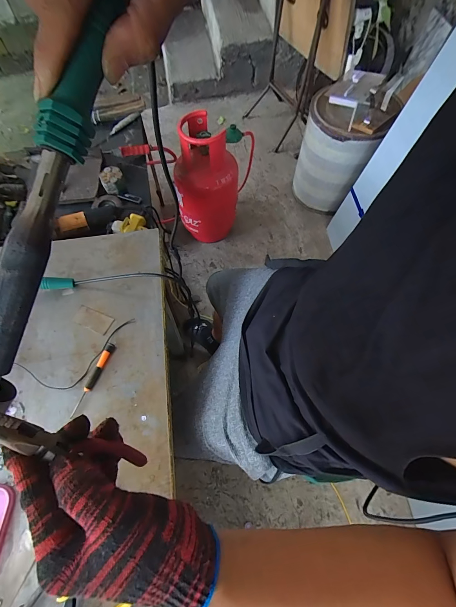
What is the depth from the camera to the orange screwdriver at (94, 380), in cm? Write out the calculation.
Edge pixels: (112, 344), (70, 418)
Actual size across the line of sight ≈ 15.8 cm
Apparent size = √((112 − 70)² + (418 − 344)²) = 85 px
Focal length ≈ 290 px
Distance from the camera = focal length × actual size / apparent size = 290 × 15.8 / 85 = 53.9 cm
